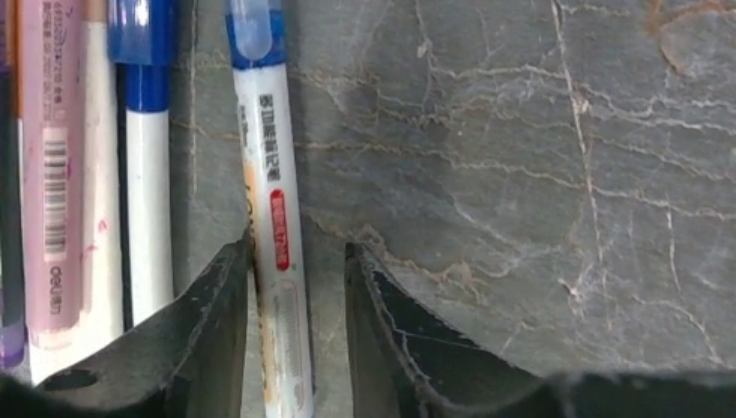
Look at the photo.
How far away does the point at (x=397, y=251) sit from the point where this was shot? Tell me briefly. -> About 0.155m.
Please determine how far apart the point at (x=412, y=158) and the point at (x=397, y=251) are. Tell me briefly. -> About 0.023m apart.
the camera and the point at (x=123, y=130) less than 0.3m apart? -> yes
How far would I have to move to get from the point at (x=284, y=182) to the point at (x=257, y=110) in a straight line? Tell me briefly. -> About 0.017m, straight-line.
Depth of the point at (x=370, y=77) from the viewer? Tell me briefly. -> Roughly 0.141m.
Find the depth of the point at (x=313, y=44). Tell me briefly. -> Depth: 0.138m.
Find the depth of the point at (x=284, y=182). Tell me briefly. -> 0.138m from the camera.
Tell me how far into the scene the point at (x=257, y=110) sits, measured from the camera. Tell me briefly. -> About 0.132m.
